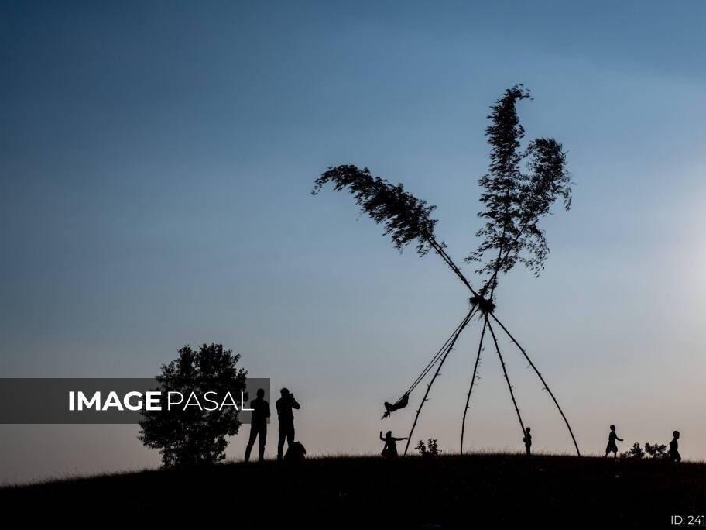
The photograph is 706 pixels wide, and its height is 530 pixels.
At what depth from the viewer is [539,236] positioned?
25.8 m

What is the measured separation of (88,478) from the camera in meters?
25.0

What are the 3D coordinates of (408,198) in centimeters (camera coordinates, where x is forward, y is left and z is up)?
(2640, -202, 242)

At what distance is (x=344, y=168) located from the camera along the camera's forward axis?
86.8ft

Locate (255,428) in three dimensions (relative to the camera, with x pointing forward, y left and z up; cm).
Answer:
(2425, 329, -550)

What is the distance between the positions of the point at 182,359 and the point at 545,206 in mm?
33302

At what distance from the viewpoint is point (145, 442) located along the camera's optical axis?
49206 millimetres

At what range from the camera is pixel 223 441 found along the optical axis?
164ft

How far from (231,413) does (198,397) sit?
2695 mm

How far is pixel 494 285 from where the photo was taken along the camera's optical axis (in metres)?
25.5

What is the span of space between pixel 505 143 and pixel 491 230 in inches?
127

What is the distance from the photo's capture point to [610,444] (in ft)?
96.2

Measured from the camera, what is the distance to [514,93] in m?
26.4

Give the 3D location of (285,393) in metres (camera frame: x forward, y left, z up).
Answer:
(23.63, 2.22, -4.20)

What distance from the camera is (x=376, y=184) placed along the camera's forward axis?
86.8ft

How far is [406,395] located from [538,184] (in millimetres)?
8935

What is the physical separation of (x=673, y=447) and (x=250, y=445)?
16.6 m
